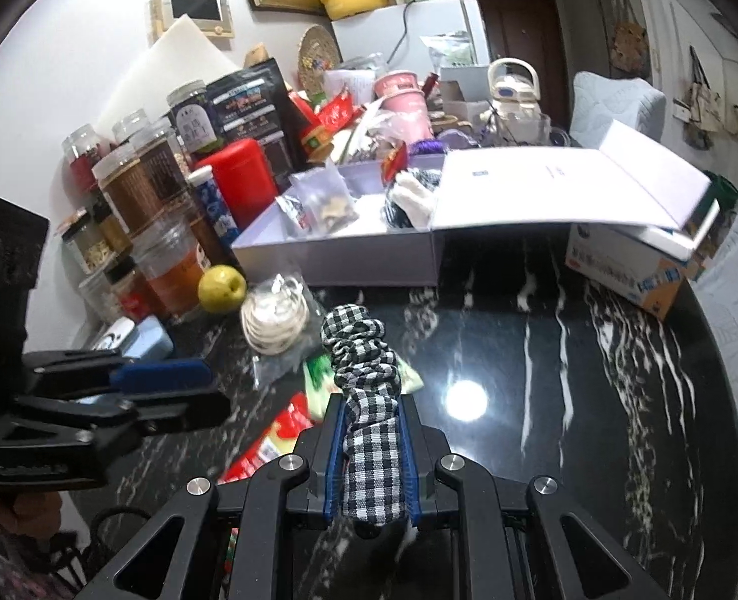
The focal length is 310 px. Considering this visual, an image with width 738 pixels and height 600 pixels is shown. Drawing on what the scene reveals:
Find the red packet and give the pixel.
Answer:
(278, 435)

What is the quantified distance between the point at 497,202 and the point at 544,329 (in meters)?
0.11

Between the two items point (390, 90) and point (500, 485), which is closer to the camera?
point (500, 485)

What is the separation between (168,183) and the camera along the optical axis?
302mm

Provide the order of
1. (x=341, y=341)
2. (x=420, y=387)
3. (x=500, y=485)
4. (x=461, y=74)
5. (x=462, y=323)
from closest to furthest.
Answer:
1. (x=500, y=485)
2. (x=341, y=341)
3. (x=420, y=387)
4. (x=462, y=323)
5. (x=461, y=74)

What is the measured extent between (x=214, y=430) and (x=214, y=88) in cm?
49.0

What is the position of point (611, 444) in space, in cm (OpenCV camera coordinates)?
(15.3, 8.7, 13.2)

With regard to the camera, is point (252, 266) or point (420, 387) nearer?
point (420, 387)

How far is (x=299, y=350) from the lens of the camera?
247 millimetres

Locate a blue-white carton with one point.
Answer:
[638, 275]

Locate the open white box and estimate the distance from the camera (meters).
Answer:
(338, 265), 0.294 meters

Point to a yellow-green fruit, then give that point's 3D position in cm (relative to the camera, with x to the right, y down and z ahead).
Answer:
(223, 290), at (-14.9, -1.1, 29.2)

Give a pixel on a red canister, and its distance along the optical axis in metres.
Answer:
(241, 185), 0.367 metres

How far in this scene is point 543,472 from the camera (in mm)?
137

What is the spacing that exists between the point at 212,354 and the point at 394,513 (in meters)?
0.26

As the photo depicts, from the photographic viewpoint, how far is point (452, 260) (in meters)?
0.30

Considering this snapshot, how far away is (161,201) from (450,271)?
1.128ft

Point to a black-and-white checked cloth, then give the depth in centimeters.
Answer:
(358, 340), 12.2 centimeters

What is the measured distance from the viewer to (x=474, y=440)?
16.6cm

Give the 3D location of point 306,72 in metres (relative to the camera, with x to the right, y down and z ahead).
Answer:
(-0.149, -0.544, 0.575)

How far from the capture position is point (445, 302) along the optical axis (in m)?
0.26

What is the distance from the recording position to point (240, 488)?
0.221ft

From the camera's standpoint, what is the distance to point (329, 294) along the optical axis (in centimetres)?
30.6
